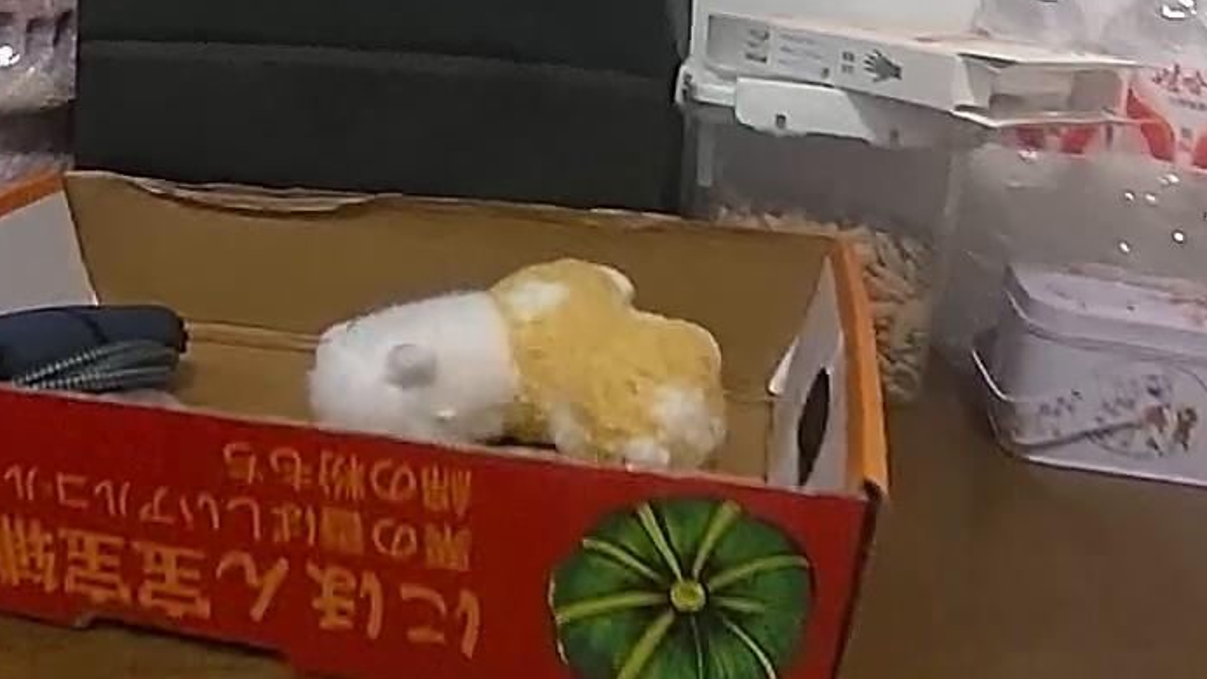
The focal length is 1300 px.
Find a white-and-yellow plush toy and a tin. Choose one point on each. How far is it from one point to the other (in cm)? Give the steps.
White-and-yellow plush toy: at (521, 376), depth ≈ 42.1 cm
Tin: at (1131, 373), depth ≈ 43.1 cm
Difference across the image ≈ 22.7 cm
Depth difference = 43.1 - 42.1 = 1.0 cm
Total distance = √(difference across the image² + depth difference²) = √(22.7² + 1.0²) = 22.7 cm
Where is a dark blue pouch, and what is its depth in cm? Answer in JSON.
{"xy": [16, 342], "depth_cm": 38.4}
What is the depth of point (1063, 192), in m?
0.493
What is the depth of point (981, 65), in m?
0.395
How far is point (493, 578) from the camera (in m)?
0.292
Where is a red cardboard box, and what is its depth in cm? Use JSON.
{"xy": [286, 547], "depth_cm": 30.3}
